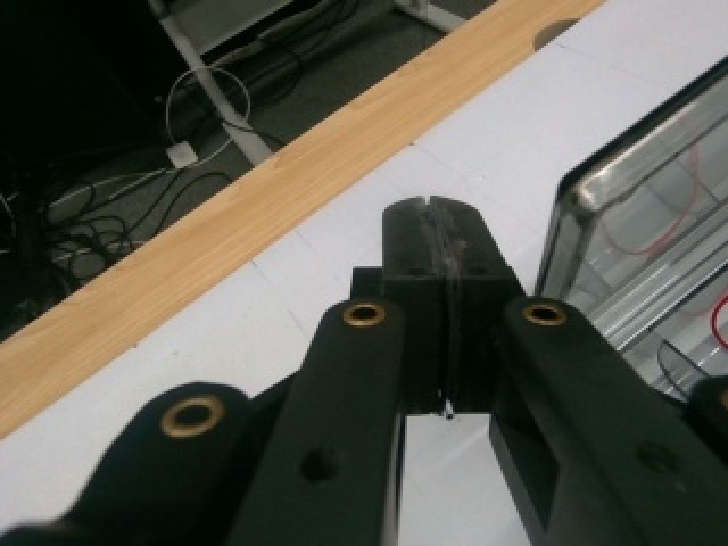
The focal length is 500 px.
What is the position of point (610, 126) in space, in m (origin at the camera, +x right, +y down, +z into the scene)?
(0.138, -0.082, 0.265)

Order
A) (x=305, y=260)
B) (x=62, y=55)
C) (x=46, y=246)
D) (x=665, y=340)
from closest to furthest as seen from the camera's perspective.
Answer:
1. (x=665, y=340)
2. (x=305, y=260)
3. (x=62, y=55)
4. (x=46, y=246)

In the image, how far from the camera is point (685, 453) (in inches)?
1.96

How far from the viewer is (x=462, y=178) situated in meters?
0.28

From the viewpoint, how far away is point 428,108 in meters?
0.35

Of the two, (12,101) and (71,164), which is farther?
(71,164)

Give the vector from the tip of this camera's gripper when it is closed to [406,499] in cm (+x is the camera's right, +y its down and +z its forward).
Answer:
(0.4, 9.4, 8.7)

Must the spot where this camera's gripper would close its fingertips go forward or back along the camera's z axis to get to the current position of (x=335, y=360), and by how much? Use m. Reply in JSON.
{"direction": "back", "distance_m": 0.037}

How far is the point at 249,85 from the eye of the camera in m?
1.73

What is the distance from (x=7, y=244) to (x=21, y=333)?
1.30 m

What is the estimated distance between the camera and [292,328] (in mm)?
258

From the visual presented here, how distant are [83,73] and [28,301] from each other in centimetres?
60.0

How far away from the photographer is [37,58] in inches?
50.89

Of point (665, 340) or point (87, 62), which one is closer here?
point (665, 340)

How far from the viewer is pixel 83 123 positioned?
145.5 centimetres

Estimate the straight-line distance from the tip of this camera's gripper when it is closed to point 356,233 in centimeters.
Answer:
17.5

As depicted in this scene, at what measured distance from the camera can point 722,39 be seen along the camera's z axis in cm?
27.4

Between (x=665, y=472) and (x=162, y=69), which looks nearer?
(x=665, y=472)

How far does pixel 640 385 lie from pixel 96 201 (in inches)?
71.73

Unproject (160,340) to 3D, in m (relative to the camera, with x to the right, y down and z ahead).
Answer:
(-0.112, 0.037, 0.282)

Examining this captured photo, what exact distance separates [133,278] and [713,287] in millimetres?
337

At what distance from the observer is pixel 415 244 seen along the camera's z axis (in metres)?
0.10

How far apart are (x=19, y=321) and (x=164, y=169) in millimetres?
607

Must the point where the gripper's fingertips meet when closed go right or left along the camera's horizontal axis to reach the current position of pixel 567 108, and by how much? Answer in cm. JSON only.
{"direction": "right", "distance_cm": 10.7}

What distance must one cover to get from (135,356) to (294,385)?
247 mm

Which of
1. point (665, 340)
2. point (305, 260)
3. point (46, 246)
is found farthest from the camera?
point (46, 246)

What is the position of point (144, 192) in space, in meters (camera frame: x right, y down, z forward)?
(-0.677, -0.250, 1.585)
